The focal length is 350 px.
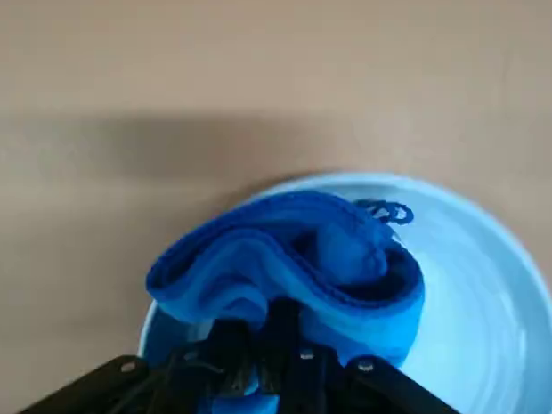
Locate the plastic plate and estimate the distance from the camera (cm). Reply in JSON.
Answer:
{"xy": [474, 295], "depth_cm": 16.7}

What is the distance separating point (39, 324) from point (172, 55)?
0.153 metres

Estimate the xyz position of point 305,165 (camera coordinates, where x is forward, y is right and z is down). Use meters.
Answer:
(0.167, 0.015, -0.020)

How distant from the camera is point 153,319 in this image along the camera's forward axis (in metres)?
0.156

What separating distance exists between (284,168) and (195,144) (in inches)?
1.74

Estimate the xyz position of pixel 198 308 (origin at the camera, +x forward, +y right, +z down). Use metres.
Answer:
(0.136, -0.031, 0.040)

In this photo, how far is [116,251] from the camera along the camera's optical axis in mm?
174

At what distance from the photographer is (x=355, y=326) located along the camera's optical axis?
0.132 metres

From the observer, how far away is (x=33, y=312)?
0.588 ft

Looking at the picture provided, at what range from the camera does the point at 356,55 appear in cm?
15.9

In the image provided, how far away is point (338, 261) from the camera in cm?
14.0

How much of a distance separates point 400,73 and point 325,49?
0.037 meters

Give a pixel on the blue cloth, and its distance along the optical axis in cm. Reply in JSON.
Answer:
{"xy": [288, 268], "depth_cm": 13.4}

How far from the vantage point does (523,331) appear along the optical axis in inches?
6.43

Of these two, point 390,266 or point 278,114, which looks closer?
point 390,266

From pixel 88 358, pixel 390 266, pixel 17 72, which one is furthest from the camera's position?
pixel 88 358

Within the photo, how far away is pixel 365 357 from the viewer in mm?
99

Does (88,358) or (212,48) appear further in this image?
(88,358)

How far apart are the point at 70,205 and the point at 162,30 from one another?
95 mm
